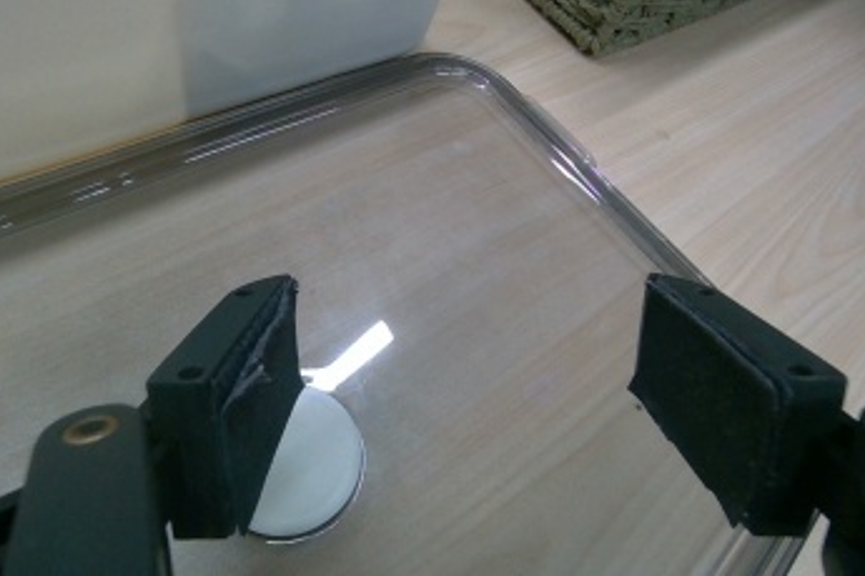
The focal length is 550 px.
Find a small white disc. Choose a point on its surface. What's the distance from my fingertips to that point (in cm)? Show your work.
Where the fingertips would meet: pixel (463, 311), depth ≈ 11.4 cm
Small white disc: pixel (304, 469), depth ≈ 12.8 cm
Ahead = object depth − fingertip depth = 12.8 − 11.4 = 1.4 cm
Right of the fingertips ≈ -3.6 cm
Down from the fingertips ≈ 3.8 cm
Straight-line distance = √(ahead² + right² + down²) = √(1.4² + (-3.6)² + 3.8²) = 5.4 cm
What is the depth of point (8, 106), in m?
0.13
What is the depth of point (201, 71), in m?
0.16
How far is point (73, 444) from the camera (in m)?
0.06
